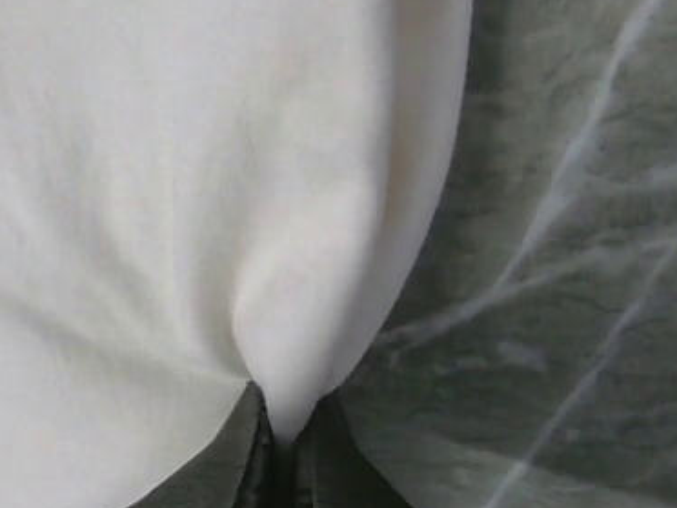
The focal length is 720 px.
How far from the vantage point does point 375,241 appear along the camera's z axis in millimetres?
121

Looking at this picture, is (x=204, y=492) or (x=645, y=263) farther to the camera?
(x=645, y=263)

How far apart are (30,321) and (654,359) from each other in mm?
136

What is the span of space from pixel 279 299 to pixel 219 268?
0.62 inches

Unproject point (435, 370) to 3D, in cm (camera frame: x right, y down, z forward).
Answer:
(1.9, 2.3, 13.8)

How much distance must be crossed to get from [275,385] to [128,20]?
70mm

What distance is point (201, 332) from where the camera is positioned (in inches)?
5.71

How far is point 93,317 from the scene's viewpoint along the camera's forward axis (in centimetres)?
16.0

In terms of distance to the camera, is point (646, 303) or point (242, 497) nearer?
point (242, 497)

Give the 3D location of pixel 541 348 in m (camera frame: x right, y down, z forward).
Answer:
(0.036, 0.017, 0.126)

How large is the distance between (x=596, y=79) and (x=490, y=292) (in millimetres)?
39

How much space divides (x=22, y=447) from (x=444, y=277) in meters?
0.132

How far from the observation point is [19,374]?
177 millimetres

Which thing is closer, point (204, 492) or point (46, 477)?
point (204, 492)

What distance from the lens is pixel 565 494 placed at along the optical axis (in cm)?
13.8

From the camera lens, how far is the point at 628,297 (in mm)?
116

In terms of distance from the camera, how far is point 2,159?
0.501 ft

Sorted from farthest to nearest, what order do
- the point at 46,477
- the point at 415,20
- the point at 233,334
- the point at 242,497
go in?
1. the point at 46,477
2. the point at 233,334
3. the point at 415,20
4. the point at 242,497

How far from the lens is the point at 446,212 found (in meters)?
0.122

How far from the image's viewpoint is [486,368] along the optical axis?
0.133m

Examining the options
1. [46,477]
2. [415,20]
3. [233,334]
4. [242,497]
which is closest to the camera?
[242,497]

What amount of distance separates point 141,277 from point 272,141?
1.83 inches

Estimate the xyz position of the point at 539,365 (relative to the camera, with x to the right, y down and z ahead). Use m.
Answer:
(0.036, 0.020, 0.128)
